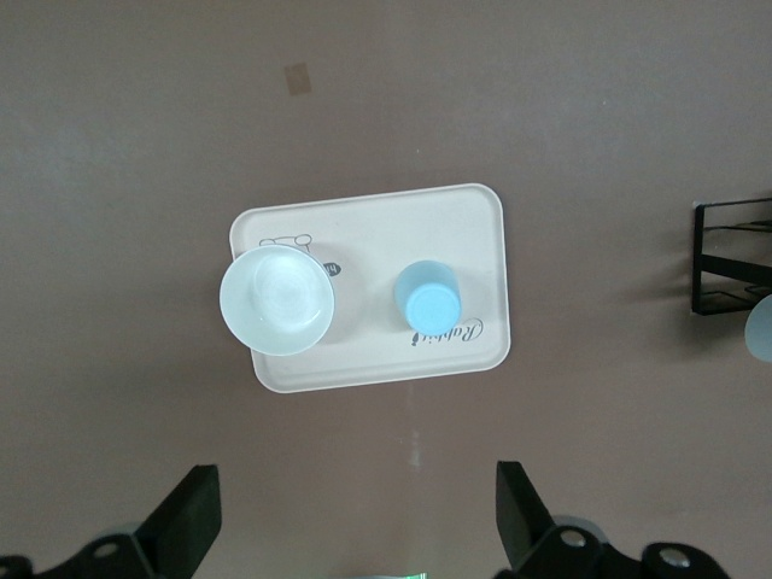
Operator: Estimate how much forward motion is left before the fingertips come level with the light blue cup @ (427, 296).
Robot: Close to 0.299 m.
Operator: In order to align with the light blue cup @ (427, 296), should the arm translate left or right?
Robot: Right, no doubt.
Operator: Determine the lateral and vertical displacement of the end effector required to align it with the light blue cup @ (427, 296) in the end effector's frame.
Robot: You'd move 0.047 m to the right and 0.035 m up.
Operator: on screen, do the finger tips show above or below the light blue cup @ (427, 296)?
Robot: In the camera image, the finger tips are below the light blue cup @ (427, 296).
